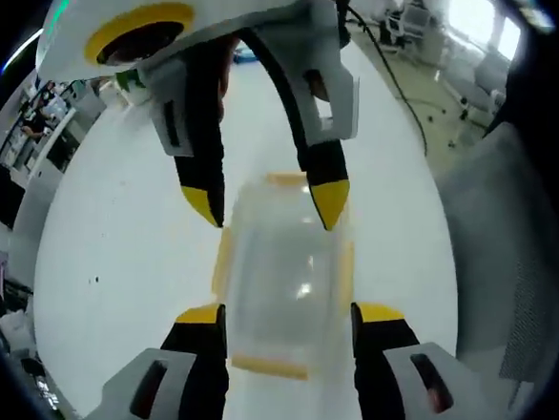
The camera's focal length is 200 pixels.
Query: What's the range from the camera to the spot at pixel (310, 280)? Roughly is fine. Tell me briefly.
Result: Somewhere near 22 cm.
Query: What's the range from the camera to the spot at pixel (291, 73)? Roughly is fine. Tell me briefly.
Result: Somewhere near 7 cm.
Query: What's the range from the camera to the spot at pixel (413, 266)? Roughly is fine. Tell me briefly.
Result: Somewhere near 21 cm.
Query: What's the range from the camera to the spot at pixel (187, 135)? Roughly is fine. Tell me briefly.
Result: Somewhere near 10 cm.
